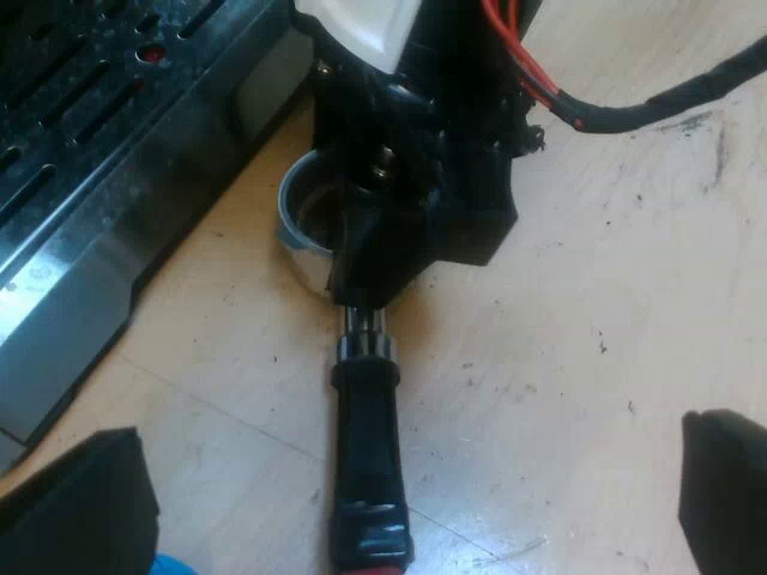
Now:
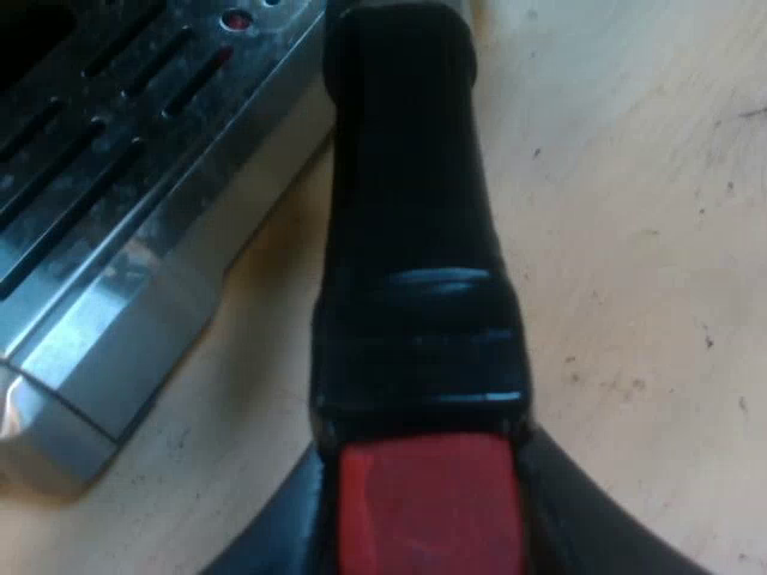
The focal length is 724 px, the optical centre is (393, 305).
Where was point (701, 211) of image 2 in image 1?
[608, 223]
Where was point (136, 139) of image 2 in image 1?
[46, 165]
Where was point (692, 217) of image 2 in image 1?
[598, 229]
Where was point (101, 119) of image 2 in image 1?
[17, 147]
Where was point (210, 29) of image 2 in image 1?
[125, 62]
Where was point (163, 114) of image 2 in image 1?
[74, 142]
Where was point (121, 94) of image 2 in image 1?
[38, 123]
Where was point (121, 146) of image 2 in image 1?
[33, 171]
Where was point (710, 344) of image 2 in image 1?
[603, 350]
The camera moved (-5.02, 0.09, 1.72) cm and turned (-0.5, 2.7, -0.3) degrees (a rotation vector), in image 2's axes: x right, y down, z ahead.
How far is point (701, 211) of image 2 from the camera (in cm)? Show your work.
In image 1: (608, 223)
Lens distortion: small
With the camera's turn undone = (608, 223) rotated by (0.5, -2.7, 0.3) degrees = (572, 219)
Parallax in x = 572 - 701 = -129 px
Pixels from centre = 572 - 393 = 179 px
Depth = (focal length * move right - pixels from centre * move ahead) / parallax = (724 * (-5.02) - 179 * 1.72) / (-129) = (-3634.48 - 307.88) / (-129) = -3942.36 / (-129) = 30.6 cm
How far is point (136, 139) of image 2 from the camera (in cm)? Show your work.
In image 1: (46, 165)
Lens distortion: small
With the camera's turn undone = (46, 165) rotated by (0.5, -2.7, 0.3) degrees = (3, 153)
Parallax in x = 3 - 136 = -133 px
Pixels from centre = 3 - 393 = -390 px
Depth = (focal length * move right - pixels from centre * move ahead) / parallax = (724 * (-5.02) - (-390) * 1.72) / (-133) = (-3634.48 - (-670.8)) / (-133) = -2963.68 / (-133) = 22.3 cm
